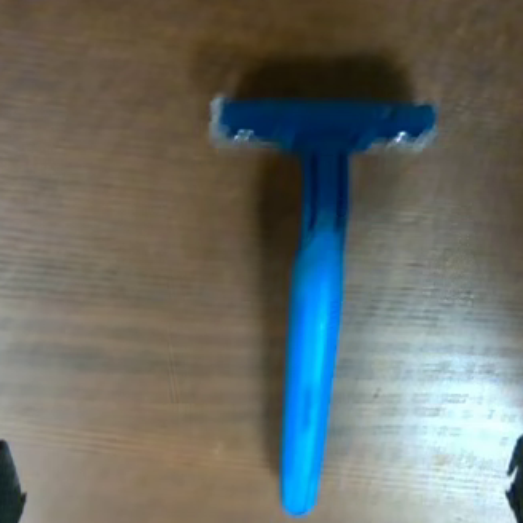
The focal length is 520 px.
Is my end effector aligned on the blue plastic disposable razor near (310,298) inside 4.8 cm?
yes
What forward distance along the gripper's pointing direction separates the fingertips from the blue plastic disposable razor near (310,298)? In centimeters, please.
About 2.6 cm along the axis.
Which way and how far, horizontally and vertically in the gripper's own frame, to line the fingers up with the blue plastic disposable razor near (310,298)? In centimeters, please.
It's 0.9 cm to the right and 2.1 cm up.
